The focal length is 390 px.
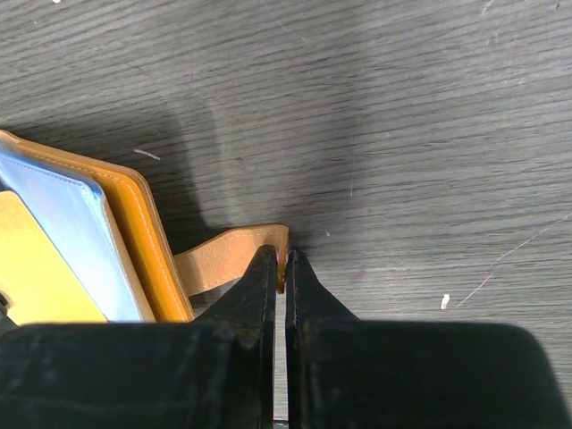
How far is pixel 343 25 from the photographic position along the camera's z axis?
0.335 feet

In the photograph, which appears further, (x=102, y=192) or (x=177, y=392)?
(x=102, y=192)

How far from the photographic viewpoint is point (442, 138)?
114 millimetres

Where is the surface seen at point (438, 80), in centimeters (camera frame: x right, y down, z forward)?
(4.2, -3.7, 10.5)

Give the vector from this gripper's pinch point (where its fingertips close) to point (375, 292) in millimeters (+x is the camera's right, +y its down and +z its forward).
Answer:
(37, 14, 5)

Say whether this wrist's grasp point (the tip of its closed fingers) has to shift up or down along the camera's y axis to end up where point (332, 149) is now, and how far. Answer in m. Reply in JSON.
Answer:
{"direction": "up", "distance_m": 0.038}

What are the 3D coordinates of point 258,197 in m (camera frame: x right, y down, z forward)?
(-0.010, -0.006, 0.139)

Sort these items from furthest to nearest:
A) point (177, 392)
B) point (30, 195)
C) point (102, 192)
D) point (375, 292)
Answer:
point (375, 292)
point (30, 195)
point (102, 192)
point (177, 392)

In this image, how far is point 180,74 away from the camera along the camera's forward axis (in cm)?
11.9

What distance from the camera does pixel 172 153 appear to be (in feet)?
0.446

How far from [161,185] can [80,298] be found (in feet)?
0.213

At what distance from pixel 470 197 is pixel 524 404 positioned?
0.103 m

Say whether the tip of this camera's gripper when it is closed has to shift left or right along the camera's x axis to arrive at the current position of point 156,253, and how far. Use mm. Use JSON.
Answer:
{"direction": "left", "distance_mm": 40}

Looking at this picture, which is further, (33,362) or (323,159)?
(323,159)

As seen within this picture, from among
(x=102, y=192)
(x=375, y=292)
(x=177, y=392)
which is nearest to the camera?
(x=177, y=392)

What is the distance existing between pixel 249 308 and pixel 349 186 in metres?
0.059

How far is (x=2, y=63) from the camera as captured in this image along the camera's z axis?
129 mm

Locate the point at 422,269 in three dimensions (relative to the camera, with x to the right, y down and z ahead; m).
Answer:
(0.051, 0.021, 0.143)

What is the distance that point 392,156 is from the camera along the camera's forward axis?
0.395 ft

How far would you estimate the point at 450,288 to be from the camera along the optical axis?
0.145 metres

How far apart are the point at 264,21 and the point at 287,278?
0.072m

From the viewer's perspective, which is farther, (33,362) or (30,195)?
(30,195)

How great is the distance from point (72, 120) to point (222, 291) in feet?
0.288

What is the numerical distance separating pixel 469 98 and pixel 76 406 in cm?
11.2

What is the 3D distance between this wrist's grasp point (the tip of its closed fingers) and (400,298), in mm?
50

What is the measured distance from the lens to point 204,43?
112mm

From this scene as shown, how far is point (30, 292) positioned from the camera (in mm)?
162
